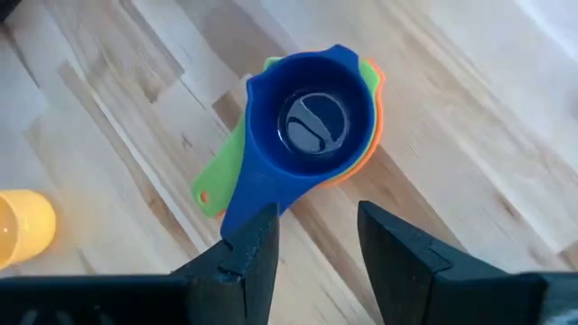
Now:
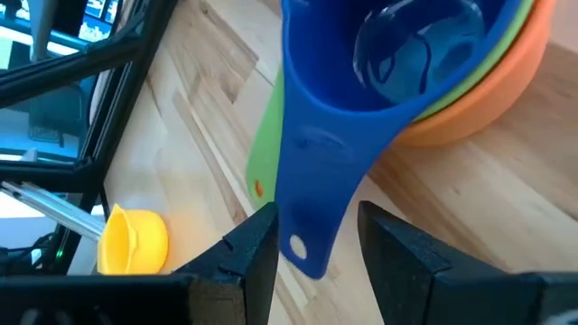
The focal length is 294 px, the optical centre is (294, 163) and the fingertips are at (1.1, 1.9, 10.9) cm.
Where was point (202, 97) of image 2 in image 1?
[109, 84]
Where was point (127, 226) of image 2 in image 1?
[12, 210]
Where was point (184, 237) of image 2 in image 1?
[80, 218]
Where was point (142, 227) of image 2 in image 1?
[27, 209]
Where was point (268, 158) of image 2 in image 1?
[219, 177]
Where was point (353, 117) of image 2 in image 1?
[288, 177]
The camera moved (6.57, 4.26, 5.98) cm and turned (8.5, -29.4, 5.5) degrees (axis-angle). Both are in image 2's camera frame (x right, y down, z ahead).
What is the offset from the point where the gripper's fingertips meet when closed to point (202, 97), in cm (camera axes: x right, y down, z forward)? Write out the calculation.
Same point in image 1: (109, 84)
Lens distortion: small
Without the rotation = (109, 84) rotated by (-8.5, 29.4, -5.5) degrees = (278, 147)
Parallax in x = 278 - 202 = 76 px
Pixels from centre = 278 - 294 = -16 px
Depth = (focal length * move right - pixels from centre * move ahead) / parallax = (294 * 6.57 - (-16) * 5.98) / 76 = (1931.58 - (-95.68)) / 76 = 2027.26 / 76 = 26.7 cm
Right of the camera = (x - centre x) * depth / focal length = (202 - 294) * 26.7 / 294 = -8.4 cm
Down from the camera = (y - centre y) * depth / focal length = (97 - 163) * 26.7 / 294 = -6.0 cm
Offset = (right, down, depth) - fingertips = (-8.4, -6.0, 26.7) - (1.1, 1.9, 10.9) = (-9.5, -7.9, 15.8) cm
Between the fingers? no
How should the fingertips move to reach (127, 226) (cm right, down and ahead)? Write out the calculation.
Same point in image 1: (12, 210)
Lens distortion: small
Without the rotation = (12, 210) rotated by (-8.5, 29.4, -5.5) degrees = (220, 253)
Parallax in x = 220 - 127 = 93 px
Pixels from centre = 220 - 294 = -74 px
Depth = (focal length * move right - pixels from centre * move ahead) / parallax = (294 * 6.57 - (-74) * 5.98) / 93 = (1931.58 - (-442.52)) / 93 = 2374.1 / 93 = 25.5 cm
Right of the camera: about -14.7 cm
Down from the camera: about 5.5 cm
Offset = (right, down, depth) - fingertips = (-14.7, 5.5, 25.5) - (1.1, 1.9, 10.9) = (-15.8, 3.6, 14.6) cm
Between the fingers? no
